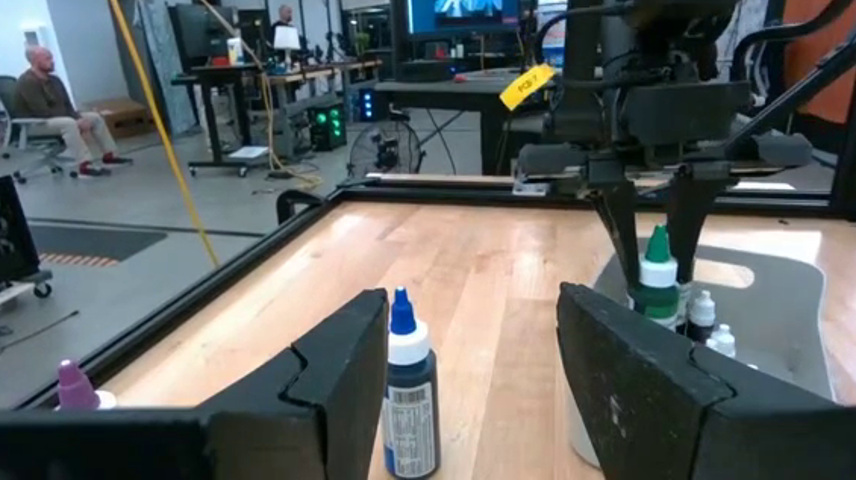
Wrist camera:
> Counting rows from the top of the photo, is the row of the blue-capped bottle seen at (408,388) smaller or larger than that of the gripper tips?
larger
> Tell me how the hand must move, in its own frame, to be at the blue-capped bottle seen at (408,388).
left: 2 cm; down: 13 cm; forward: 13 cm
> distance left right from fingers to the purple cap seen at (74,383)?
left: 17 cm
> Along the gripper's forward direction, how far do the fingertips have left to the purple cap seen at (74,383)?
9 cm
